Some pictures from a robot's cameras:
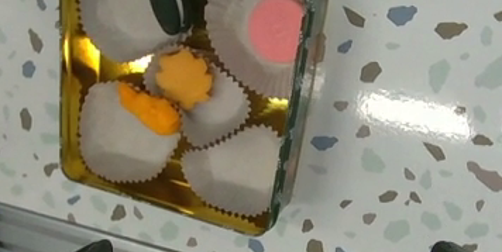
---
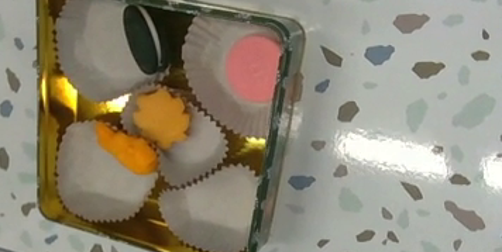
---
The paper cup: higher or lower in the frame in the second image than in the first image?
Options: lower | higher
lower
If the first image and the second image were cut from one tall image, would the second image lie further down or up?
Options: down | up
up
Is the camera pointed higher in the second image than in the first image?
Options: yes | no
yes
